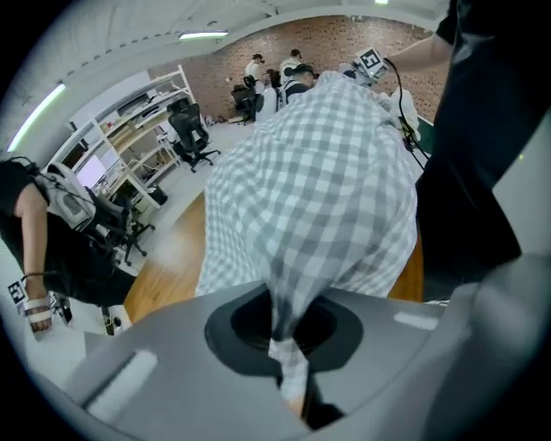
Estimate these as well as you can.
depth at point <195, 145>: 1.72 meters
